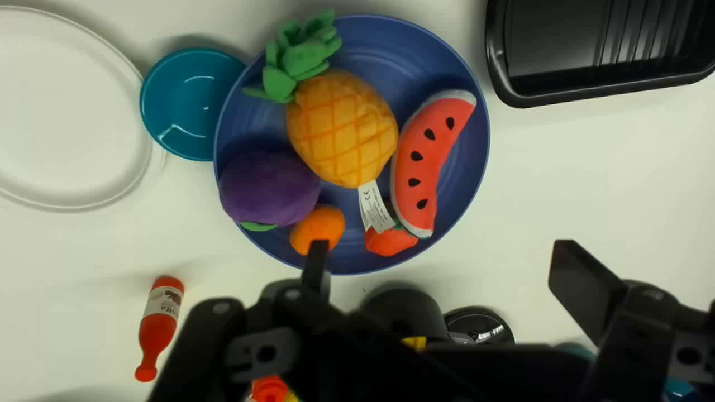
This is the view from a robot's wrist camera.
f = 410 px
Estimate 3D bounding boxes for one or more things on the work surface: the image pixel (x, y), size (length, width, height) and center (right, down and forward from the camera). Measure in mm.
1. blue plate: [182, 97], [95, 64, 21], [-141, -85, 343] mm

